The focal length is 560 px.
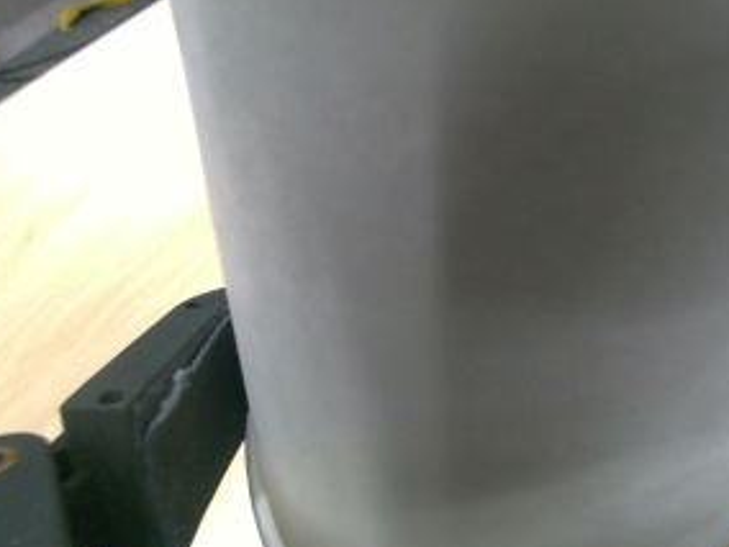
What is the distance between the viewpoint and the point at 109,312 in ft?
1.13

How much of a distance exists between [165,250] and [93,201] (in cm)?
6.5

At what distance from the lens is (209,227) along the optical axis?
36.8cm

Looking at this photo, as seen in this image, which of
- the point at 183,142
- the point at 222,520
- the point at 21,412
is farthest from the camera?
the point at 183,142

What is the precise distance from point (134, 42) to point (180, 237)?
191 millimetres

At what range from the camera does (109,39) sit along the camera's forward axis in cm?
45.8

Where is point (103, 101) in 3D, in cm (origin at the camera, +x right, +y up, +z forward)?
(-18.7, 12.4, 42.7)

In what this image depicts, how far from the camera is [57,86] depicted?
0.44m

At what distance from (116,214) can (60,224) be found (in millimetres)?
34

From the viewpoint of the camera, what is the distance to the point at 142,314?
0.34m

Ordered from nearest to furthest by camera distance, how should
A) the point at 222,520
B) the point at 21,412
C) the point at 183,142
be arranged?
the point at 222,520, the point at 21,412, the point at 183,142

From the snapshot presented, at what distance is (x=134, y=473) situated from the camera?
7.0 cm

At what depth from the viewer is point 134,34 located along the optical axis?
45.9 centimetres

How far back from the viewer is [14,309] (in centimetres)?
34.9

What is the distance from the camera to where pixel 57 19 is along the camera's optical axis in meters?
1.48

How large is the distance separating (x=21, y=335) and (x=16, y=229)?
0.247 feet

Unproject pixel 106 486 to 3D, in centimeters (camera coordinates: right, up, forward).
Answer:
(-3.1, -2.6, 7.1)

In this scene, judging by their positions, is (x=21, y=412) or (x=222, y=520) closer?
(x=222, y=520)

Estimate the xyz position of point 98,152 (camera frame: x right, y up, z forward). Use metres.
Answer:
(-0.180, 0.082, 0.403)

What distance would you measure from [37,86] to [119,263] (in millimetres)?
177

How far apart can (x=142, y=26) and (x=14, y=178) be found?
0.16 m
